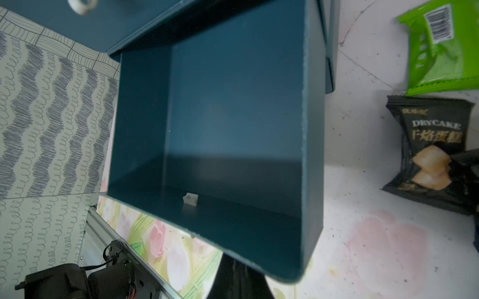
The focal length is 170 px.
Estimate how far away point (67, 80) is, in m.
0.47
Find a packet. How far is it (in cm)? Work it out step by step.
Pixel: (429, 182)
Opposite edges: (428, 204), (433, 98)
Span in the image = sqrt((433 - 428)**2 + (204 - 98)**2) = 106 px
Physical span ~ 7.9 cm
Depth = focal length * physical span / span in the image = 170 * 7.9 / 106 = 12.7 cm
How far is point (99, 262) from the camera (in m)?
0.44
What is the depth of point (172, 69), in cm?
20.2
